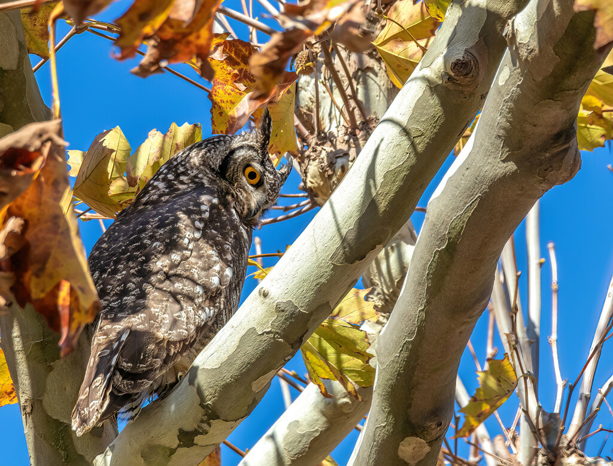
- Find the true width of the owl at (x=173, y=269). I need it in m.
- Roughly 0.171m.
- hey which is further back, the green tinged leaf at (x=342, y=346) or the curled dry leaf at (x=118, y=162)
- The curled dry leaf.
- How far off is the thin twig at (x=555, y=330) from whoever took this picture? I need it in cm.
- Roughly 112.4cm.
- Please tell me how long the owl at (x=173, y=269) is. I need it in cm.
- Roughly 42.8cm.
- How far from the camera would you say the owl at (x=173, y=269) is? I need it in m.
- Roughly 0.931m.
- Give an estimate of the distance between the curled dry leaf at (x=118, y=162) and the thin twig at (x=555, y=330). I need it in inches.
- Roughly 24.6in.
